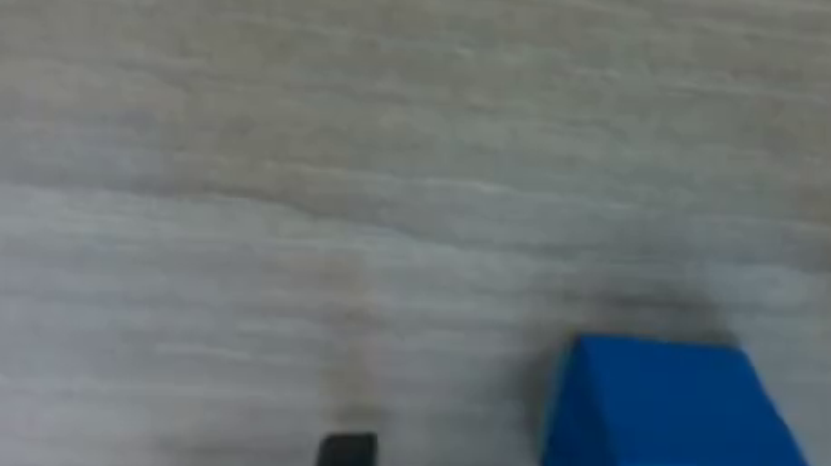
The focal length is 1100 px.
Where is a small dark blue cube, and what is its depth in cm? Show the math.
Position in the image: (659, 425)
Edges: (550, 423), (784, 423)
Apparent size = 784 - 550 = 234 px
Physical size ≈ 3.2 cm
Distance from the camera = focal length × physical size / apparent size = 1100 × 3.2 / 234 = 15.0 cm
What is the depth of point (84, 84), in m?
0.13
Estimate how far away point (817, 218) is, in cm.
15.2
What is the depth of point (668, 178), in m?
0.15
